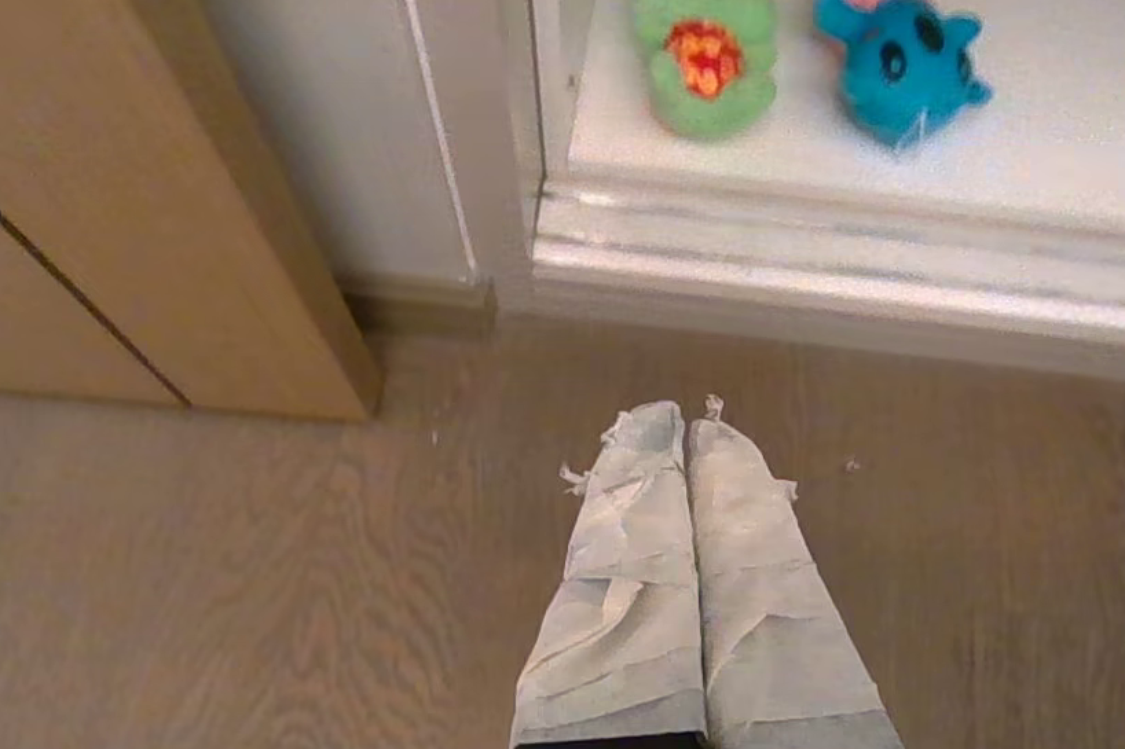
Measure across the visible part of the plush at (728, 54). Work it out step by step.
Physical span: about 10.6 cm
Endpoints: (644, 54), (776, 54)
Span in the image = 776 - 644 = 132 px
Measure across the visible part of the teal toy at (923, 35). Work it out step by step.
Physical span: about 11.2 cm
Endpoints: (844, 66), (974, 16)
Span in the image = sqrt((974 - 844)^2 + (66 - 16)^2) = 139 px
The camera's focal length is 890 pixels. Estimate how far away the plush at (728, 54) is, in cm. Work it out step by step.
Distance = focal length * physical span / span in the image = 890 * 10.6 / 132 = 71.5 cm
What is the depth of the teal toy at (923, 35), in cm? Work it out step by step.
Distance = focal length * physical span / span in the image = 890 * 11.2 / 139 = 71.7 cm
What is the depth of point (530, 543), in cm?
71.5
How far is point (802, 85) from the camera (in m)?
0.77
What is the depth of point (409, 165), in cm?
63.3
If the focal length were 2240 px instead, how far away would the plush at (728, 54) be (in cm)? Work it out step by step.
Distance = focal length * physical span / span in the image = 2240 * 10.6 / 132 = 179.9 cm
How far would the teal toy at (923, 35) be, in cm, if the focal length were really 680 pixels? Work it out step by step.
Distance = focal length * physical span / span in the image = 680 * 11.2 / 139 = 54.8 cm
